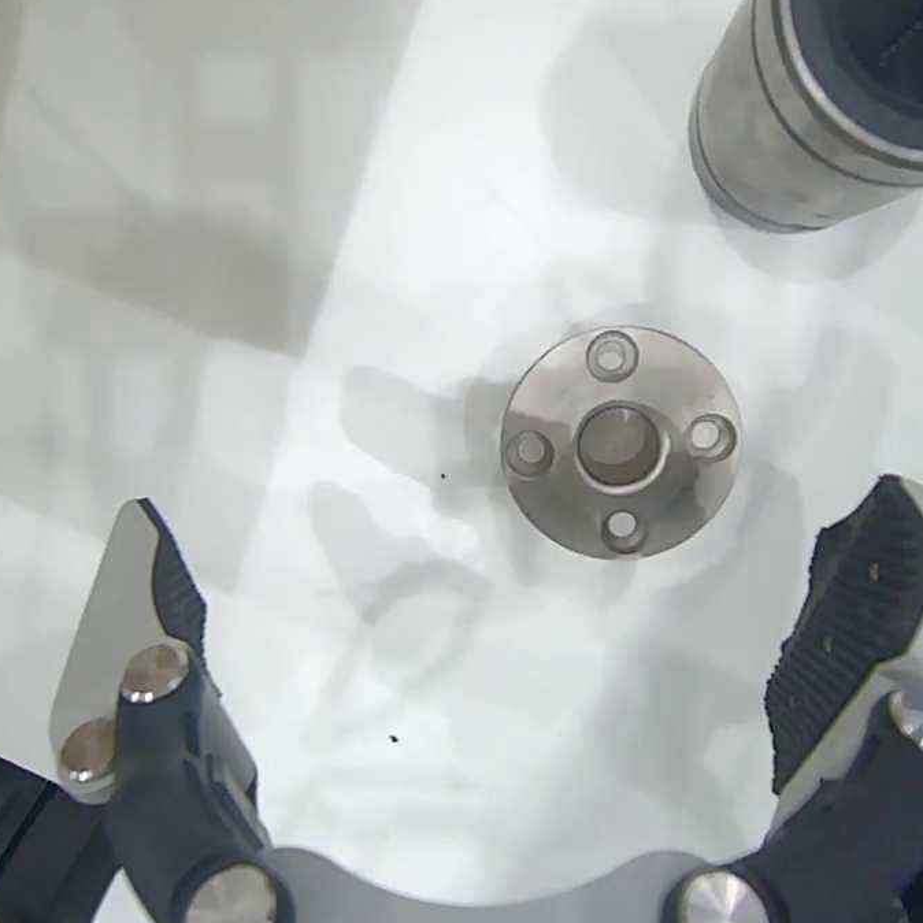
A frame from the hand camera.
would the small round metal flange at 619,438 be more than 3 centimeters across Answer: Yes
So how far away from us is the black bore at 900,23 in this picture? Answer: 12.0 centimeters
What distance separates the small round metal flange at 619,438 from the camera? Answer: 15.6 centimeters
